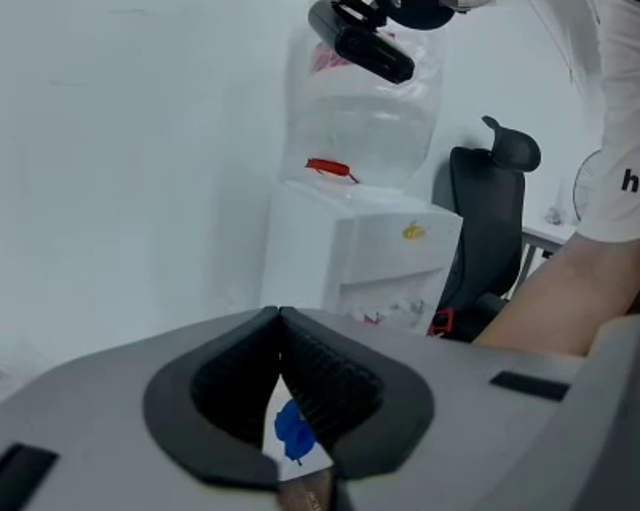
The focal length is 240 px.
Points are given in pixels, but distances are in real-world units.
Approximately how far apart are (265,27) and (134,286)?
0.633 meters

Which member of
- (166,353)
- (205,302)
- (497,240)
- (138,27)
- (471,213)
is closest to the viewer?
(166,353)

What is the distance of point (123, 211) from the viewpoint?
0.373 metres

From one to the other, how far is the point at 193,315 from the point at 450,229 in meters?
0.566

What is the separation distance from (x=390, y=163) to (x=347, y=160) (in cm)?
7.3

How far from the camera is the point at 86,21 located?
6.92 inches

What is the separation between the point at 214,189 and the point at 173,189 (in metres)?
0.084

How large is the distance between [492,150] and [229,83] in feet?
2.574

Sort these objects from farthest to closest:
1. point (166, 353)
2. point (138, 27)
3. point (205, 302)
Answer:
point (205, 302), point (138, 27), point (166, 353)

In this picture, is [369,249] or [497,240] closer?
[369,249]

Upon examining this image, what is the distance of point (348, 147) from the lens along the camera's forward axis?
339 mm

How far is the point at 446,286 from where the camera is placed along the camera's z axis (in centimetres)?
77.3

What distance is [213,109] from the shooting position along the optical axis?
372mm

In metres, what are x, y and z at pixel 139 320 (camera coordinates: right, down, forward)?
(-0.404, 0.174, 0.475)

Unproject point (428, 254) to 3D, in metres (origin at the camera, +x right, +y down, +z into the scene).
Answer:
(0.178, 0.004, 0.397)

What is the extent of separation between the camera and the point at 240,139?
42.1 cm

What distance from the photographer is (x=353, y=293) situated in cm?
35.5

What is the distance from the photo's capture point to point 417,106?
31.6 cm

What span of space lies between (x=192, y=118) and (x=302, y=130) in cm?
21.9

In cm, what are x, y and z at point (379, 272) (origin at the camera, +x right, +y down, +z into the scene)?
(8.4, 2.5, 35.5)

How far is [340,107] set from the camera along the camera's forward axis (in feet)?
1.025

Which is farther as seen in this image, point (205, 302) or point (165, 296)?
point (205, 302)

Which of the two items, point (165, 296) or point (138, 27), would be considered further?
point (165, 296)
